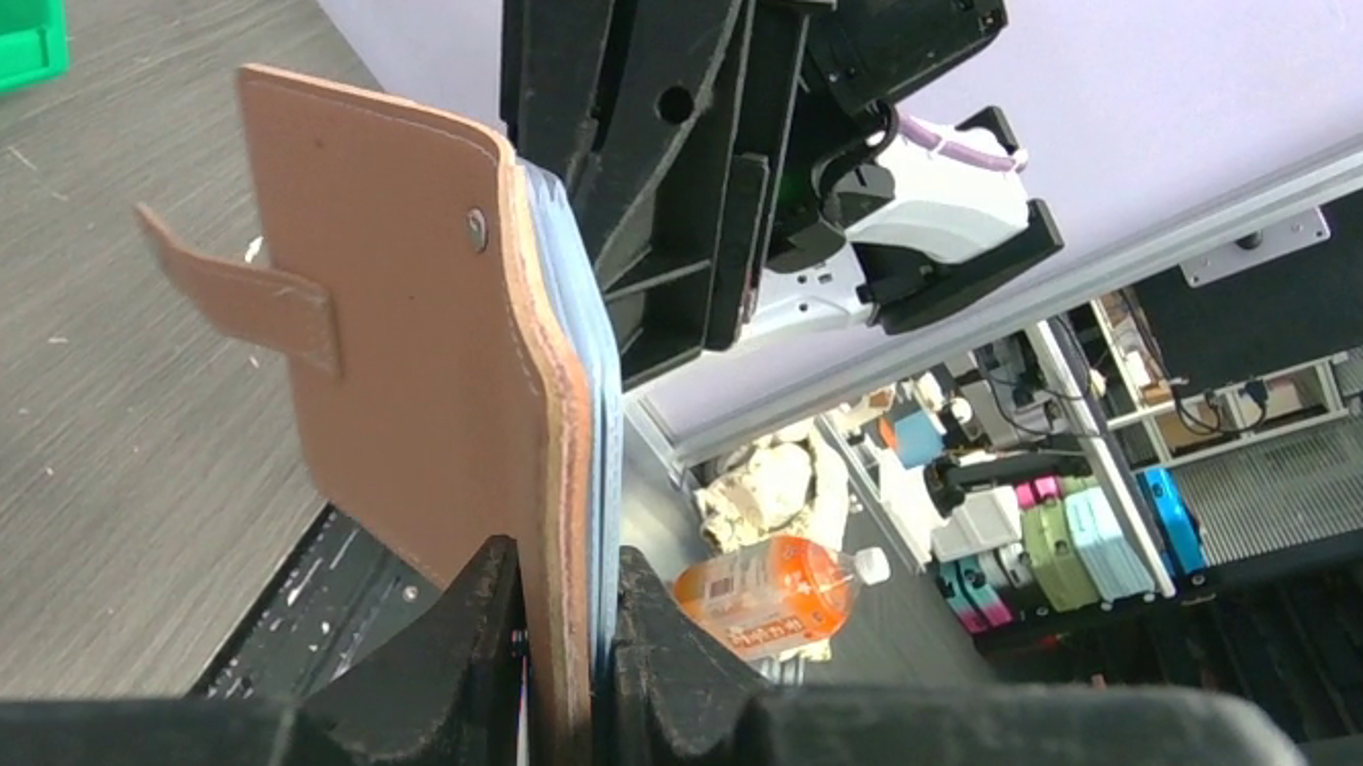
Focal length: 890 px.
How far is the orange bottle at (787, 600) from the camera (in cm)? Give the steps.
Actual size ≈ 10.1 cm
Opposite edges: (767, 540), (802, 644)
Size in the image = √((802 − 767)² + (644 − 540)²) = 110 px
Depth = focal length × actual size ÷ size in the image = 890 × 10.1 ÷ 110 = 81.7 cm
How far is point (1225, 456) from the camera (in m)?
5.206
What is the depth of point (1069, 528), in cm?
501.9
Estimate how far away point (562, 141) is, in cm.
19.2
